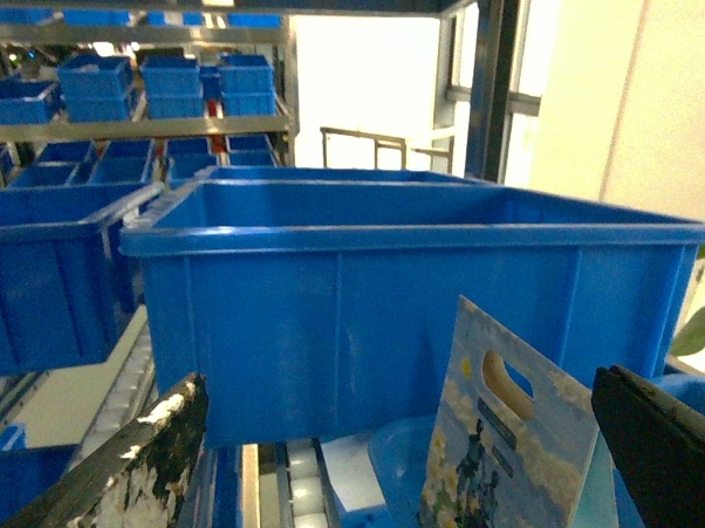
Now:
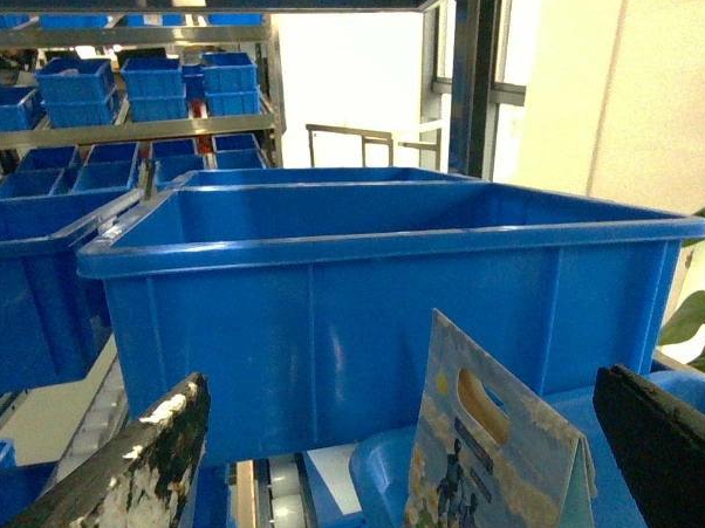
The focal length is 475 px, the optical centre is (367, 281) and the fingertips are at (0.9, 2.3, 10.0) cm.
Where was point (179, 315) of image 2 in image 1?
[213, 296]
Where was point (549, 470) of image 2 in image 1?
[574, 439]
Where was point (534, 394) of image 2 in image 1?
[561, 370]
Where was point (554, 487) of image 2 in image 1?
[579, 455]
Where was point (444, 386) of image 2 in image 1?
[468, 369]
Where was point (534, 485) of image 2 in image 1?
[558, 455]
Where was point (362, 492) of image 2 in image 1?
[381, 475]
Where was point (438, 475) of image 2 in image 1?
[458, 456]
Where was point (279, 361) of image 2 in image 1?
[304, 344]
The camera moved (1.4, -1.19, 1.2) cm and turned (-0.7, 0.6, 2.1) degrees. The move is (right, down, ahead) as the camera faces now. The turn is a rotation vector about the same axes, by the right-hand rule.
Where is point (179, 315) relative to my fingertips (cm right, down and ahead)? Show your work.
Same point in image 1: (213, 296)
Lens distortion: small
Corrected for the turn = (213, 296) rotated by (0.7, -0.6, -2.1) degrees = (208, 296)
Shift in x = 208 - 179 = 29 px
Pixels from centre = 208 - 367 = -159 px
Depth = (focal length × move right - pixels from centre × move ahead) / shift = (475 × 1.4 - (-159) × 1.2) / 29 = (665 - (-190.8)) / 29 = 855.8 / 29 = 29.5 cm
Right of the camera = (x - centre x) × depth / focal length = (179 - 367) × 29.5 / 475 = -11.7 cm
Down from the camera = (y - centre y) × depth / focal length = (315 - 281) × 29.5 / 475 = 2.1 cm
Offset = (right, down, depth) - fingertips = (-11.7, 2.1, 29.5) - (0.9, 2.3, 10.0) = (-12.6, -0.2, 19.5) cm
Between the fingers? no
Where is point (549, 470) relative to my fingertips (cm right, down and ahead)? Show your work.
Same point in image 1: (574, 439)
Lens distortion: small
Corrected for the turn = (574, 439) rotated by (0.7, -0.6, -2.1) degrees = (573, 424)
Shift in y = 424 - 470 = -46 px
Pixels from centre = 424 - 281 = 143 px
Depth = (focal length × move down - pixels from centre × move ahead) / shift = (475 × (-1.19) - 143 × 1.2) / (-46) = (-565.25 - 171.6) / (-46) = -736.85 / (-46) = 16.0 cm
Right of the camera = (x - centre x) × depth / focal length = (549 - 367) × 16.0 / 475 = 6.1 cm
Down from the camera = (y - centre y) × depth / focal length = (470 - 281) × 16.0 / 475 = 6.4 cm
Offset = (right, down, depth) - fingertips = (6.1, 6.4, 16.0) - (0.9, 2.3, 10.0) = (5.2, 4.1, 6.0) cm
Between the fingers? no
